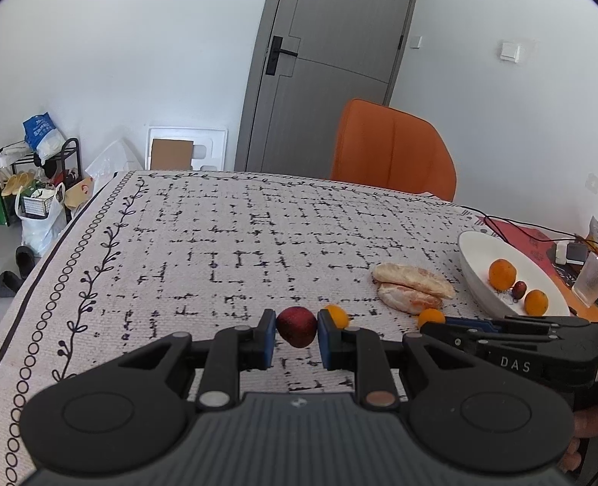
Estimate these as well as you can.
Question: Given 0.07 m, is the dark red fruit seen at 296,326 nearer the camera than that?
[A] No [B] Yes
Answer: A

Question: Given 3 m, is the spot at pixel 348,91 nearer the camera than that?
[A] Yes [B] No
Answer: A

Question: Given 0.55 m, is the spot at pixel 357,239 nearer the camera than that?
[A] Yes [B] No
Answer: A

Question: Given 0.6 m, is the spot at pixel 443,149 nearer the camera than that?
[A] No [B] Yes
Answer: A

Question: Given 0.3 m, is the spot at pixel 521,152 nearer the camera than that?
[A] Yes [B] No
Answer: B

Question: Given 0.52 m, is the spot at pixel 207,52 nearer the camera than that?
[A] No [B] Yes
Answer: A

